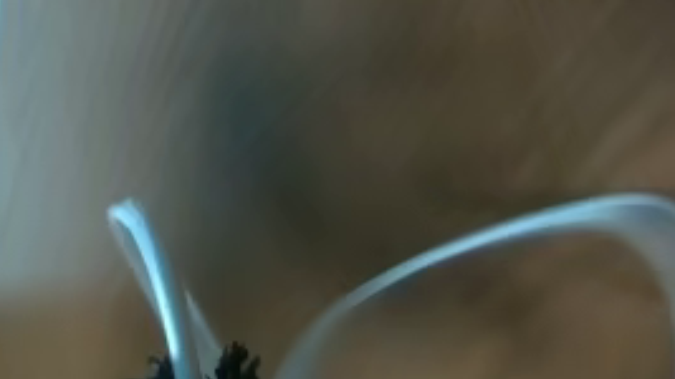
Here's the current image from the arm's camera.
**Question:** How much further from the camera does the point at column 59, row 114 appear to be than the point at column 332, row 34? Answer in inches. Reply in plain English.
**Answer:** Something like 10.2 inches.

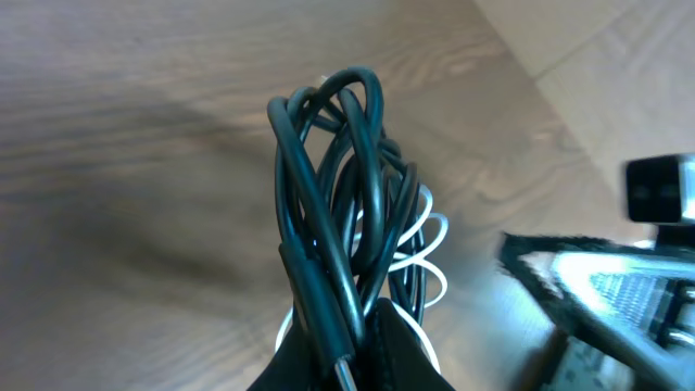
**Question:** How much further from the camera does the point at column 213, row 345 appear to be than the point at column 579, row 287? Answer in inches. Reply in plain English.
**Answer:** Something like 3.4 inches.

